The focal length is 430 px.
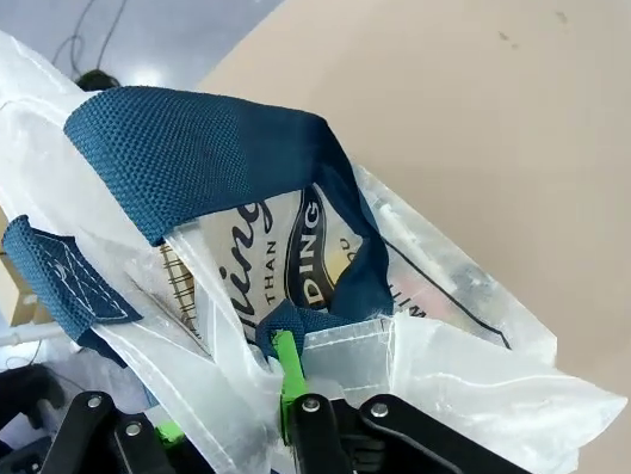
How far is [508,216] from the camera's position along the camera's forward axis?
31.6 cm

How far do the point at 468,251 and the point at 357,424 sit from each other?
252 mm

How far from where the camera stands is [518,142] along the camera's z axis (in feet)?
1.02

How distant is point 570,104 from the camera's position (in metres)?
0.29

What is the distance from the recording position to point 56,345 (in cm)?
185.6

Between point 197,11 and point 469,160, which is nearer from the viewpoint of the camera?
point 469,160

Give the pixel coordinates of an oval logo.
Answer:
[314, 254]

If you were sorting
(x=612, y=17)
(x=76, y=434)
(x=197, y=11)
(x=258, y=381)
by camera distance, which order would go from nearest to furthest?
(x=76, y=434), (x=258, y=381), (x=612, y=17), (x=197, y=11)

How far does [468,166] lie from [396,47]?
11.9 centimetres

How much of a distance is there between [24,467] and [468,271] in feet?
8.56

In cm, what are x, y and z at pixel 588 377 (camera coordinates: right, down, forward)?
(22.5, 11.3, 29.2)

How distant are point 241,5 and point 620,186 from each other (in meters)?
1.50

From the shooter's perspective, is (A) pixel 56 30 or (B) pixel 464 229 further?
(A) pixel 56 30

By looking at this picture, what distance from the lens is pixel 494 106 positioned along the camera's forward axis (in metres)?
0.32

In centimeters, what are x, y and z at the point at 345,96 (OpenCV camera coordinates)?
(2.7, -12.2, 36.2)

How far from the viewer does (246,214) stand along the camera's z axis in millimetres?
137

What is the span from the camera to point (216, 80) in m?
0.41

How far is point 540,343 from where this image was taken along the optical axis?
0.31 m
